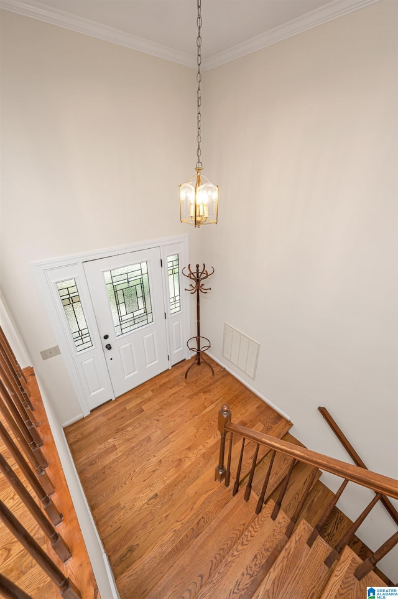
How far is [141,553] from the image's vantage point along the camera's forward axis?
2031 millimetres

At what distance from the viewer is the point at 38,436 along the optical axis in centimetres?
152

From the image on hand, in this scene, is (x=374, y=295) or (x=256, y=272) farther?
(x=256, y=272)

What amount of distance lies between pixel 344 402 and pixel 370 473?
1336 mm

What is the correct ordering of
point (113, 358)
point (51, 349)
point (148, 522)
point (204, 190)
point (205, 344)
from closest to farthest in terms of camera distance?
1. point (204, 190)
2. point (148, 522)
3. point (51, 349)
4. point (113, 358)
5. point (205, 344)

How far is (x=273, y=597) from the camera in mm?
1458

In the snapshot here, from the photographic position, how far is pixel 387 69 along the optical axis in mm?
1594

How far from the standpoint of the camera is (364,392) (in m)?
2.22

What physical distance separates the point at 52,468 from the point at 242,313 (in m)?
2.49

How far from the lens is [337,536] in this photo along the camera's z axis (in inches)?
98.7

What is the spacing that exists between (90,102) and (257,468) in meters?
4.01

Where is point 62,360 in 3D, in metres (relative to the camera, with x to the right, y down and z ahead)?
(-1.54, 0.69, 2.75)

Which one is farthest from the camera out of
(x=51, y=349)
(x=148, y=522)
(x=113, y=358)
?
(x=113, y=358)

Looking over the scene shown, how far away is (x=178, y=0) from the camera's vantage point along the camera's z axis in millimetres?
1745

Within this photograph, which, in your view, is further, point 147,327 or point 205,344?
point 205,344

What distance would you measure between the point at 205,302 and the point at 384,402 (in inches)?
98.4

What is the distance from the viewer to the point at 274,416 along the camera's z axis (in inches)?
126

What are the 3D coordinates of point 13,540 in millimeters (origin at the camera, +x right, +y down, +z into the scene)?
(-730, 949, 966)

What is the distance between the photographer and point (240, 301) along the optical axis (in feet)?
10.7

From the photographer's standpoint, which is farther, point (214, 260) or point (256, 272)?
point (214, 260)

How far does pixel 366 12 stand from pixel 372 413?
2.99 m

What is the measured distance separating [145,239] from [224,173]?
1239mm

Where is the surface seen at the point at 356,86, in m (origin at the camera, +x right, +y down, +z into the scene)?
(1.12, -1.51, 1.74)
